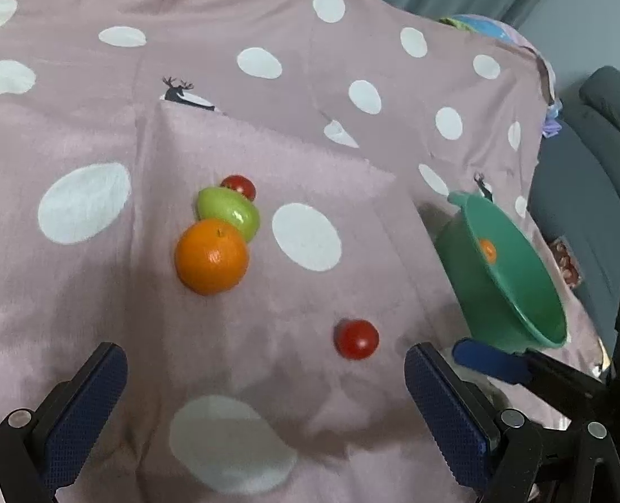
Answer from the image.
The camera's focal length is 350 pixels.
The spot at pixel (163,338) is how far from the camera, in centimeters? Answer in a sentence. The distance between the lens and the spot at pixel (163,338) is 18.1 centimeters.
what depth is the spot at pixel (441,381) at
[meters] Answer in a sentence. The spot at pixel (441,381) appears at a camera distance of 0.091 meters.
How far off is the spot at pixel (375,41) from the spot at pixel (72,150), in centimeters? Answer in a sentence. The straight-line distance between the spot at pixel (72,150) and the spot at pixel (375,41) is 56.5 centimeters.
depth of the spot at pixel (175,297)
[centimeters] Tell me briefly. The spot at pixel (175,297) sits 20.1 centimeters from the camera.
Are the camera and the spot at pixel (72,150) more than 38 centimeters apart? No.
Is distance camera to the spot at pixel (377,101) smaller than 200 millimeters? No.
